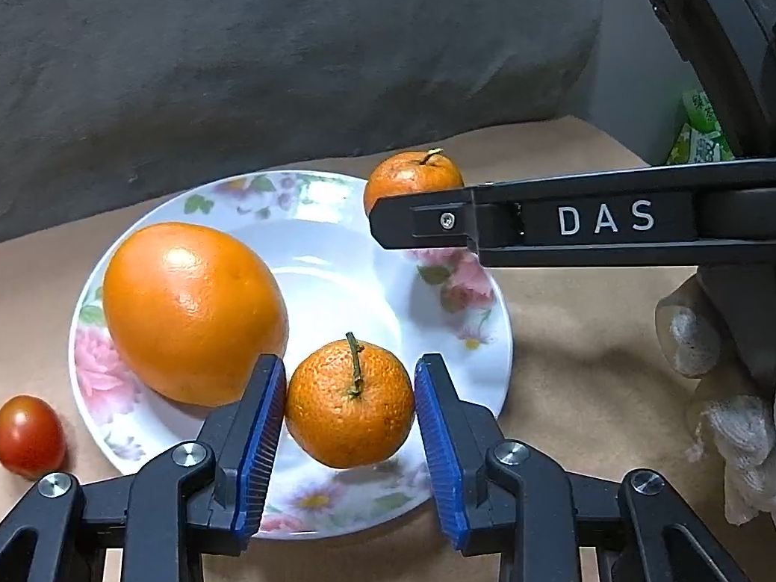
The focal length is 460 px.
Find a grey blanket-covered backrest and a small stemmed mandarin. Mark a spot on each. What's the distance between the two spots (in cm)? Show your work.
Grey blanket-covered backrest: at (181, 22), depth ≈ 19.8 cm
Small stemmed mandarin: at (349, 406), depth ≈ 10.8 cm
Difference across the image ≈ 17.3 cm
Depth difference = 19.8 - 10.8 = 9.0 cm
Total distance = √(difference across the image² + depth difference²) = √(17.3² + 9.0²) = 19.5 cm
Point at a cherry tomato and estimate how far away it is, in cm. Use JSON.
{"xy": [29, 436], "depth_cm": 12.7}
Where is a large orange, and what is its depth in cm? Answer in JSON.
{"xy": [191, 313], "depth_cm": 13.7}
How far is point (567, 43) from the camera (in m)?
0.319
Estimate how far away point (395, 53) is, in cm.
27.1
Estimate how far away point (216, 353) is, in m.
0.137
